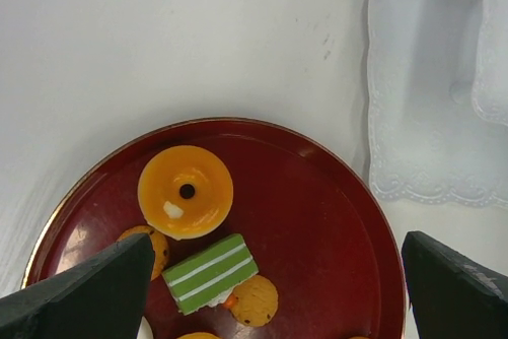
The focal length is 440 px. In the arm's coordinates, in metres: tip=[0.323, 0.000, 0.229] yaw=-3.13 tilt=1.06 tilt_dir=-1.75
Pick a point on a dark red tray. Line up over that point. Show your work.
Dark red tray: pixel (306, 215)
Where the gripper would land: (193, 247)
Gap right in the image ≈ 0.098 m
Gap up in the image ≈ 0.029 m
Image right, in the arm's axes = (cos(yaw), sin(yaw)) = (cos(-3.13), sin(-3.13)) = (-1.000, -0.012)
Image up, in the arm's axes = (-sin(yaw), cos(yaw)) = (0.012, -1.000)
Move = gap right * image right + gap up * image up = 0.098 * (-1.000, -0.012) + 0.029 * (0.012, -1.000) = (-0.098, -0.030) m
Goal = tip + move = (0.323, 0.000) + (-0.098, -0.030) = (0.225, -0.030) m
Distance to move = sqrt((-0.098)^2 + (-0.030)^2) = 0.102 m
Already lined up (within 0.02 m)? 0.102 >= 0.02, so no
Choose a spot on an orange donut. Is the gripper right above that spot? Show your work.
Orange donut: pixel (185, 182)
Where the gripper would land: (193, 247)
Gap right in the image ≈ -0.011 m
Gap up in the image ≈ 0.049 m
Image right, in the arm's axes = (cos(yaw), sin(yaw)) = (cos(-3.13), sin(-3.13)) = (-1.000, -0.012)
Image up, in the arm's axes = (-sin(yaw), cos(yaw)) = (0.012, -1.000)
Move = gap right * image right + gap up * image up = -0.011 * (-1.000, -0.012) + 0.049 * (0.012, -1.000) = (0.012, -0.049) m
Goal = tip + move = (0.323, 0.000) + (0.012, -0.049) = (0.335, -0.049) m
Distance to move = sqrt(0.012^2 + (-0.049)^2) = 0.050 m
Lined up (within 0.02 m)? 0.050 >= 0.02, so no
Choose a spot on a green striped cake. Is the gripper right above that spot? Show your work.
Green striped cake: pixel (202, 280)
Where the gripper would land: (193, 247)
Gap right in the image ≈ 0.004 m
Gap up in the image ≈ -0.024 m
Image right, in the arm's axes = (cos(yaw), sin(yaw)) = (cos(-3.13), sin(-3.13)) = (-1.000, -0.012)
Image up, in the arm's axes = (-sin(yaw), cos(yaw)) = (0.012, -1.000)
Move = gap right * image right + gap up * image up = 0.004 * (-1.000, -0.012) + (-0.024) * (0.012, -1.000) = (-0.004, 0.024) m
Goal = tip + move = (0.323, 0.000) + (-0.004, 0.024) = (0.319, 0.024) m
Distance to move = sqrt((-0.004)^2 + 0.024^2) = 0.024 m
Lined up (within 0.02 m)? 0.024 >= 0.02, so no
